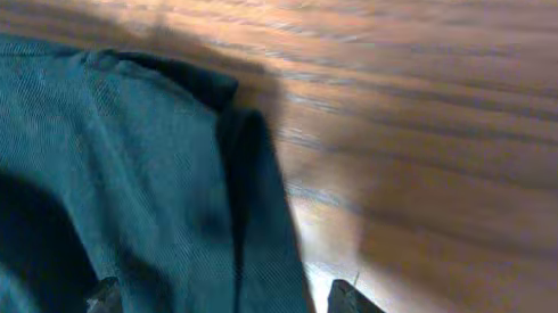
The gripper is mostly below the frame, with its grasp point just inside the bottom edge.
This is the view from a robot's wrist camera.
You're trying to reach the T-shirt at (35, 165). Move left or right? The answer is left.
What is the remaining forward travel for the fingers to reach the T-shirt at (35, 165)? Around 75 millimetres forward.
